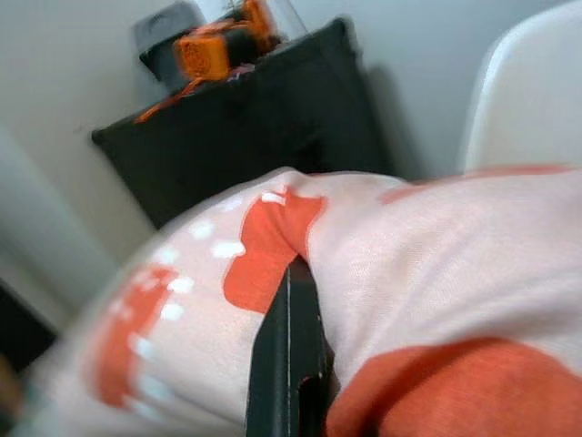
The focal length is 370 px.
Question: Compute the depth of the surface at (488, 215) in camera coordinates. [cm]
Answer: Its depth is about 7.2 cm.

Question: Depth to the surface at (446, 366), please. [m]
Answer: Looks like 0.060 m.

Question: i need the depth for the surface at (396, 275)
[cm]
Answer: Close to 7.5 cm.

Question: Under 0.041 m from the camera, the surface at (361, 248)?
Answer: No.

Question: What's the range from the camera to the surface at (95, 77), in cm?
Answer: Somewhere near 87.2 cm.

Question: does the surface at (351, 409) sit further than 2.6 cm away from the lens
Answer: Yes.

